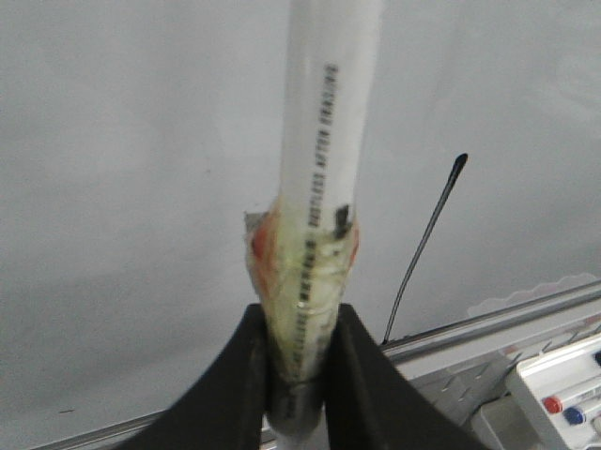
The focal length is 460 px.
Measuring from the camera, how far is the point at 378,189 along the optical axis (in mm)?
204

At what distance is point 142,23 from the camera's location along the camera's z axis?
0.124m

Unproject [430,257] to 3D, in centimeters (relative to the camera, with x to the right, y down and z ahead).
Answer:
(7.2, 2.9, 26.0)

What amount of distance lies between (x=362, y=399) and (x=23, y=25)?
0.381ft

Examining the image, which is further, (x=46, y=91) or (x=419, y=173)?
(x=419, y=173)

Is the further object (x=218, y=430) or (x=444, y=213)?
(x=444, y=213)

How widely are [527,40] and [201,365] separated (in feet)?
0.692

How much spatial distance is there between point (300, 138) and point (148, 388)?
199 mm

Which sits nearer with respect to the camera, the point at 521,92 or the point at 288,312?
the point at 288,312

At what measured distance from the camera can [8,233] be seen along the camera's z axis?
0.490ft

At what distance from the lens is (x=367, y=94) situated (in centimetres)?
15.6

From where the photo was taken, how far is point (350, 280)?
244 millimetres

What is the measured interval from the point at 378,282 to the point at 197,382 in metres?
0.189

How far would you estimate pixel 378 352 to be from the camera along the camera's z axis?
0.295 ft

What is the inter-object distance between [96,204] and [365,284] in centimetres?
14.9

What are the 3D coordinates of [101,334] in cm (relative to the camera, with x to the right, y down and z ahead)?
(-8.4, 5.4, 19.6)

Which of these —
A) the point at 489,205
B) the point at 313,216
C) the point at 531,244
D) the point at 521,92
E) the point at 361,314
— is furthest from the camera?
the point at 531,244

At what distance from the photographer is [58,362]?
19.7cm

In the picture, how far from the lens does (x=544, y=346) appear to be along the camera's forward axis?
0.468m

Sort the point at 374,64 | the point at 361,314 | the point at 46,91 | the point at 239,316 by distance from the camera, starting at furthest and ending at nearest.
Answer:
the point at 361,314, the point at 239,316, the point at 374,64, the point at 46,91

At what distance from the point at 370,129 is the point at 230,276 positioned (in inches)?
3.42

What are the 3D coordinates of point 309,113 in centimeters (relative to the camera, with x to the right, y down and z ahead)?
(0.2, -1.7, 8.5)

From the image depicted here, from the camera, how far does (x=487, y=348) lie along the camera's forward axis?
38.3 cm
